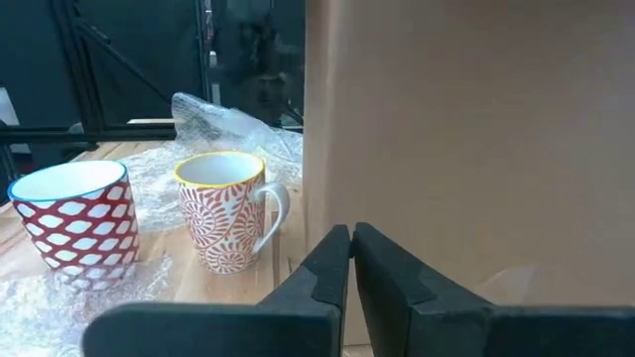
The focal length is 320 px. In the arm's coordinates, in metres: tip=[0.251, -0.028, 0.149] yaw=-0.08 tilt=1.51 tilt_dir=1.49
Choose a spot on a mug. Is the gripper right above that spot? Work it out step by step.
Mug: pixel (223, 187)
Going straight down, the gripper lands: below the image
Offset right in the image: about -0.092 m
Offset up in the image: about 0.161 m
Image right, in the arm's axes = (cos(yaw), sin(yaw)) = (cos(-0.08), sin(-0.08)) = (0.997, -0.080)
Image up, in the arm's axes = (-sin(yaw), cos(yaw)) = (0.080, 0.997)
Move = offset right * image right + offset up * image up = -0.092 * (0.997, -0.080) + 0.161 * (0.080, 0.997) = (-0.079, 0.168) m
Goal = tip + move = (0.251, -0.028) + (-0.079, 0.168) = (0.172, 0.140) m
Distance to move = sqrt((-0.079)^2 + 0.168^2) = 0.186 m
Lined up (within 0.02 m)? 0.186 >= 0.02, so no
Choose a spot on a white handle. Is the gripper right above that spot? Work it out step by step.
White handle: pixel (272, 187)
Going straight down, the gripper lands: below the image
Offset right in the image: about -0.054 m
Offset up in the image: about 0.194 m
Image right, in the arm's axes = (cos(yaw), sin(yaw)) = (cos(-0.08), sin(-0.08)) = (0.997, -0.080)
Image up, in the arm's axes = (-sin(yaw), cos(yaw)) = (0.080, 0.997)
Move = offset right * image right + offset up * image up = -0.054 * (0.997, -0.080) + 0.194 * (0.080, 0.997) = (-0.038, 0.198) m
Goal = tip + move = (0.251, -0.028) + (-0.038, 0.198) = (0.213, 0.170) m
Distance to move = sqrt((-0.038)^2 + 0.198^2) = 0.202 m
Lined up (within 0.02 m)? 0.202 >= 0.02, so no
